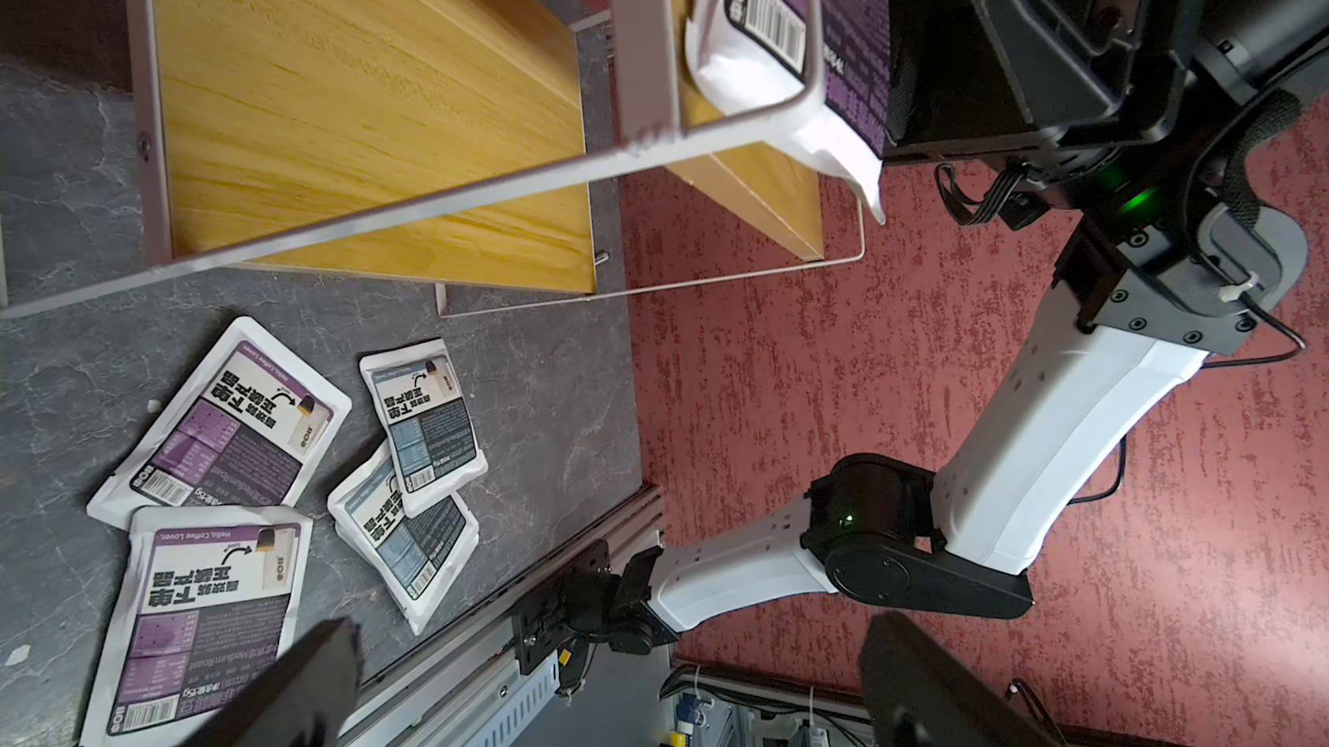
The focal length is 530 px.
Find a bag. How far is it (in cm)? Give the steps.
Location: (237, 438)
Edges: (163, 410), (282, 505)
Size in the image = sqrt((282 - 163)**2 + (505 - 410)**2) = 152 px
Physical size ~ 8.8 cm
Distance = focal length * physical size / size in the image = 530 * 8.8 / 152 = 30.7 cm
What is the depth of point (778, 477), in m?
0.83
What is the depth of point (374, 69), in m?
0.25
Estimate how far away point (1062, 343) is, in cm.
28.9
